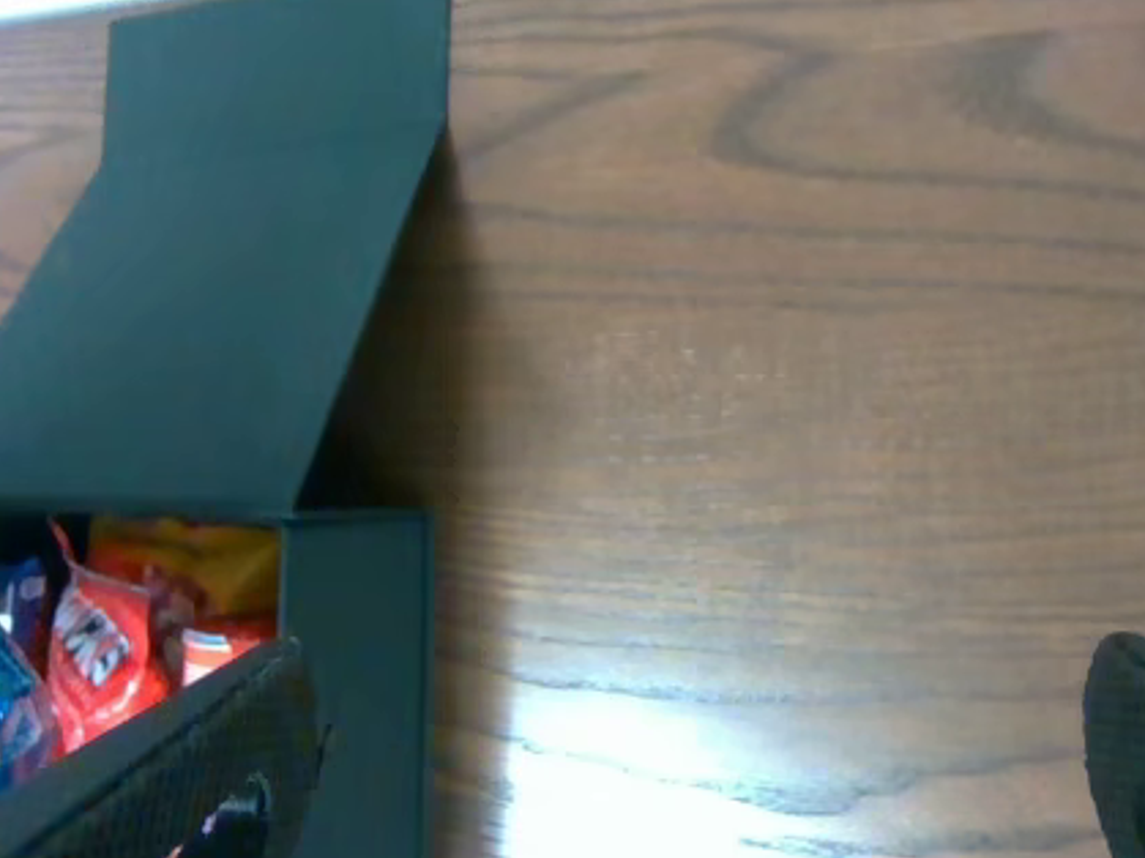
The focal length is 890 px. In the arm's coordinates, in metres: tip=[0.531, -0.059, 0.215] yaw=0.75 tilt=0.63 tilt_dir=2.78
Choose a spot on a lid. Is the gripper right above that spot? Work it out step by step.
Lid: at (146, 389)
Going straight down, the gripper lands at: (889, 560)
Offset right in the picture ≈ -0.272 m
Offset up in the picture ≈ 0.060 m
Picture right, in the arm's axes = (cos(yaw), sin(yaw)) = (cos(0.75), sin(0.75)) = (0.732, 0.682)
Picture up, in the arm's axes = (-sin(yaw), cos(yaw)) = (-0.682, 0.732)
Move = offset right × picture right + offset up × picture up = -0.272 × (0.732, 0.682) + 0.060 × (-0.682, 0.732) = (-0.240, -0.142) m
Goal = tip + move = (0.531, -0.059) + (-0.240, -0.142) = (0.291, -0.201) m
Length of the move = √((-0.240)² + (-0.142)²) = 0.279 m
Lined up (within 0.02 m)? 0.279 ≥ 0.02, so no
